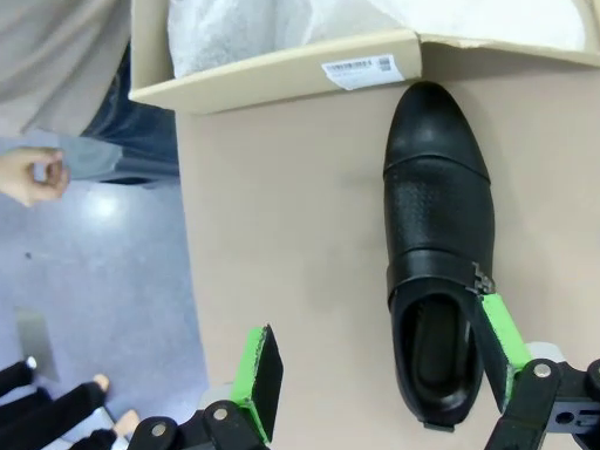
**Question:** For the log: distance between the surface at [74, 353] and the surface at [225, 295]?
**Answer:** 169.2 centimeters.

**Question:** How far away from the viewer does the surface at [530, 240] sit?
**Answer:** 32.9 centimeters.

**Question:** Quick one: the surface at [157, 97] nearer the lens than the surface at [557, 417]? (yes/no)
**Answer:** No.

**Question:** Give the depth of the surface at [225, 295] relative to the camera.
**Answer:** 42.0 centimeters.

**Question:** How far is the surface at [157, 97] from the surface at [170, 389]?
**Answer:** 151.9 centimeters.

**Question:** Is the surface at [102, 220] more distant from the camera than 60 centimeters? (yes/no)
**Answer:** Yes.

